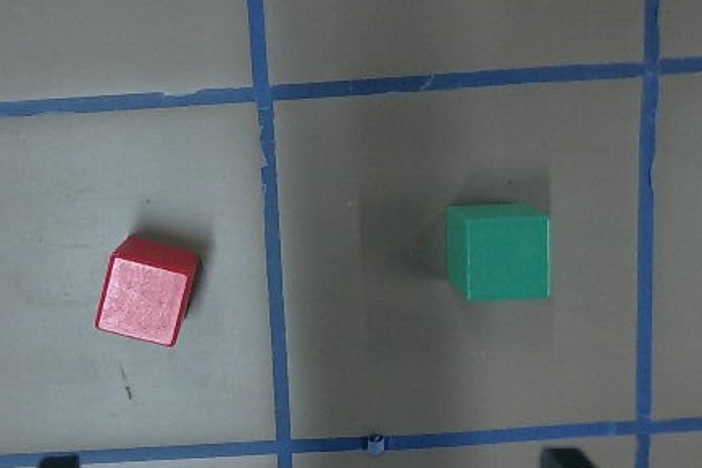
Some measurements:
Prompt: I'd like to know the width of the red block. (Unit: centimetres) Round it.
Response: About 5 centimeters, judging by the image.

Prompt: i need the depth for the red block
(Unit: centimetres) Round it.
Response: I'd say 44 centimeters.

